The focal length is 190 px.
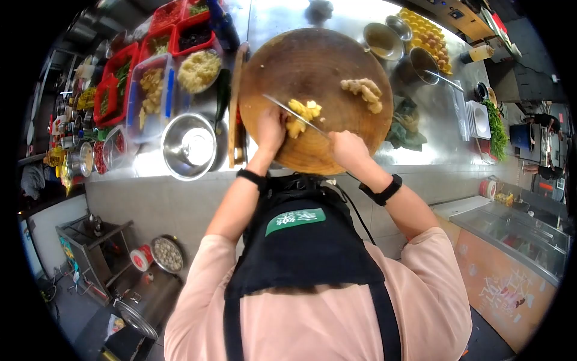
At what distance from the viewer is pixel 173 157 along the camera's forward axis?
0.501 meters

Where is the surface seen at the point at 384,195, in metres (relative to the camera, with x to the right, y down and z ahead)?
(0.178, 0.030, 0.355)

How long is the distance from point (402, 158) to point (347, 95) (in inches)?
13.02

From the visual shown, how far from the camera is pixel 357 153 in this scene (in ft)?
1.199

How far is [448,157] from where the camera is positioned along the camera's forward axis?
2.156ft

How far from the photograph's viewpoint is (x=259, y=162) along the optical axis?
417mm

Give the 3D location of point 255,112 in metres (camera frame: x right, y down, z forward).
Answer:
(-0.126, -0.197, 0.502)

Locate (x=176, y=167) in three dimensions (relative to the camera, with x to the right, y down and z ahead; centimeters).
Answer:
(-39.1, -4.2, 49.5)

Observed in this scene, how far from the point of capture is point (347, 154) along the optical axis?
14.65 inches

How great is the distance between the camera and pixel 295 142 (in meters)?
0.488

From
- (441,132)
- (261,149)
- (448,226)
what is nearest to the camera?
(261,149)

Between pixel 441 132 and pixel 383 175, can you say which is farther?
pixel 441 132

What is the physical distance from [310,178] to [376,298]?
0.356m

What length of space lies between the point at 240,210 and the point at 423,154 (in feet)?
2.368

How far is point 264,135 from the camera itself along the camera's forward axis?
0.417 meters

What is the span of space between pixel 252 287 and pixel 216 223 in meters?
0.165

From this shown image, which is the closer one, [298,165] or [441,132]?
[298,165]

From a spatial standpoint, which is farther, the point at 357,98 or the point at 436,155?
the point at 436,155

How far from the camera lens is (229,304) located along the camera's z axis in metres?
0.179

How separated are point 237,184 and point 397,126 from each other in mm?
545

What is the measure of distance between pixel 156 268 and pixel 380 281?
7.157 feet

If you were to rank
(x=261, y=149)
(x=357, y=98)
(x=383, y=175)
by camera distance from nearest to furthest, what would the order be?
1. (x=383, y=175)
2. (x=261, y=149)
3. (x=357, y=98)

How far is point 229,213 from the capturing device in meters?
0.333
